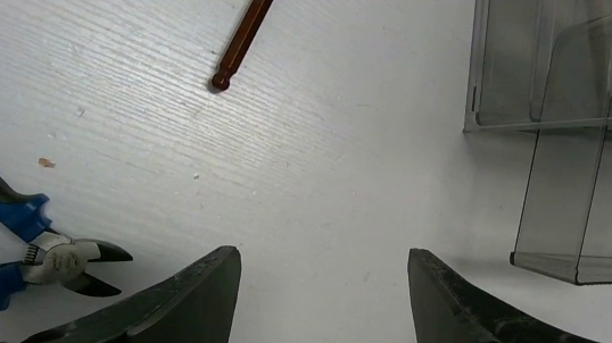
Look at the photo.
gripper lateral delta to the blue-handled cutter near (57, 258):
12.6 cm to the left.
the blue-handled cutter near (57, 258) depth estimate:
20.6 cm.
